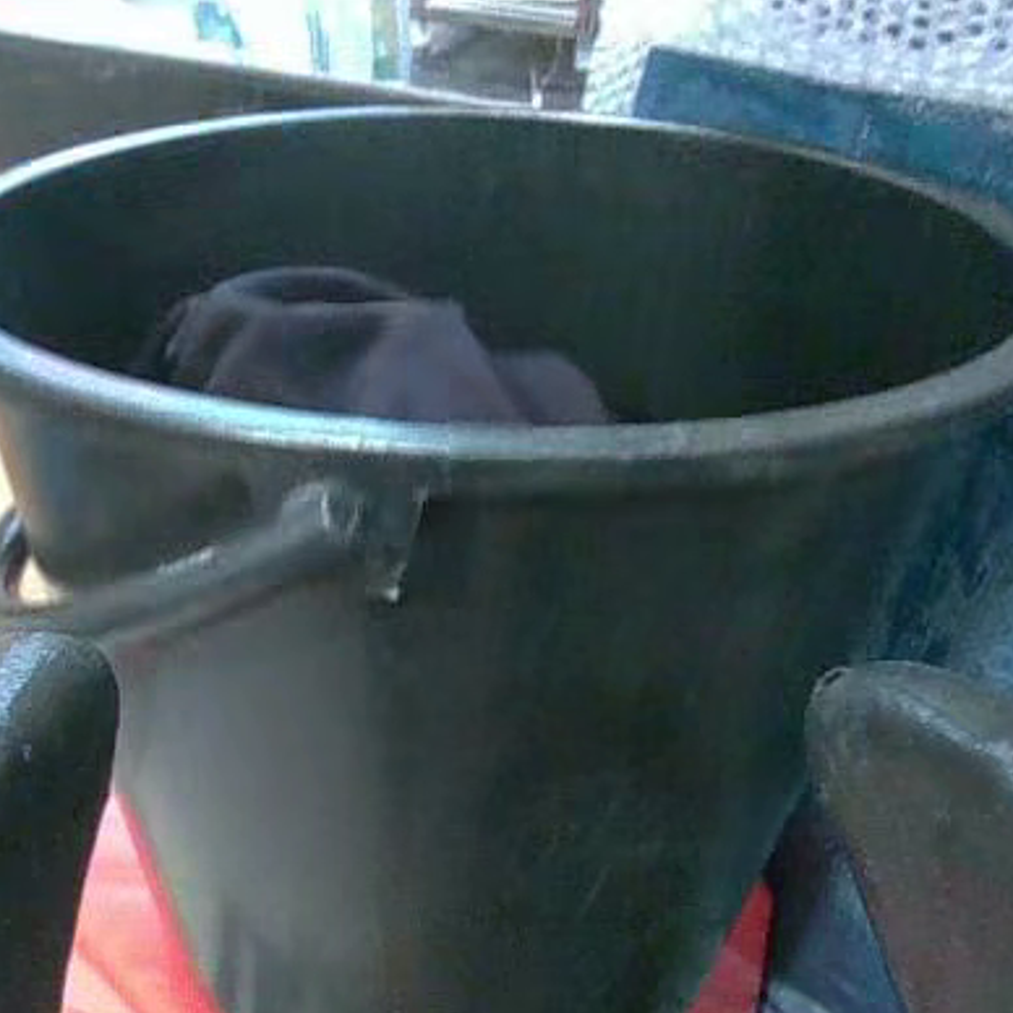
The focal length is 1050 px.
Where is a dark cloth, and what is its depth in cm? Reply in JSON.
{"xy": [309, 338], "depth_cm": 36.0}
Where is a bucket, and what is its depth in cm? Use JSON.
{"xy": [437, 630], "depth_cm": 21.0}
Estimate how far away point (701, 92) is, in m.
0.387
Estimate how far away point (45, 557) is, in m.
0.251
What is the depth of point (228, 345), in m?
0.361
